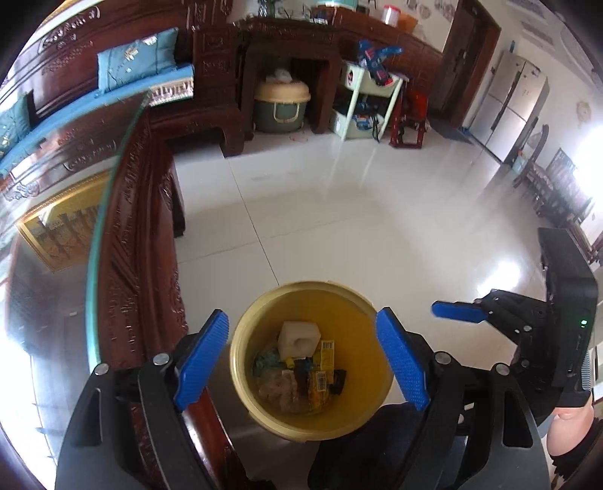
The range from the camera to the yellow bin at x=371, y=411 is 30.5 centimeters.
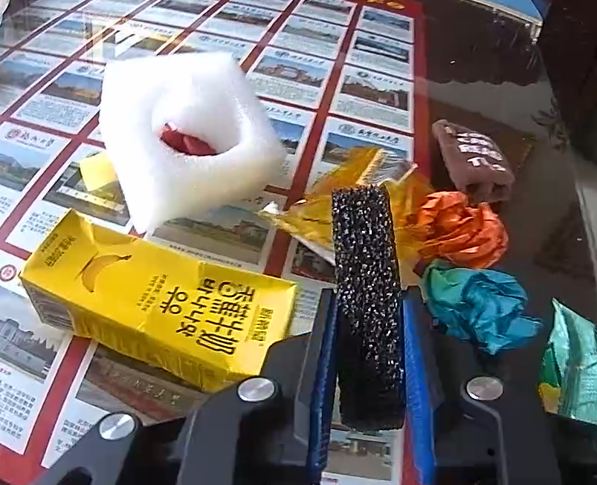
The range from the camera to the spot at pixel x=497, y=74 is 49.6 centimeters.
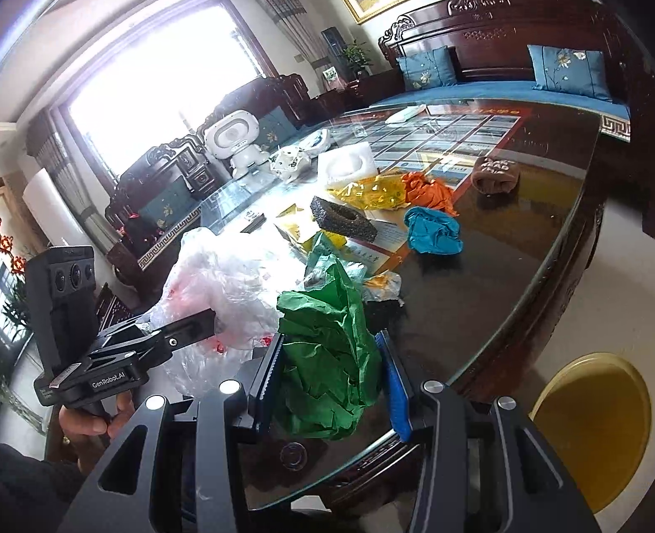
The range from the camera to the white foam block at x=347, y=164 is 37.0 centimeters.
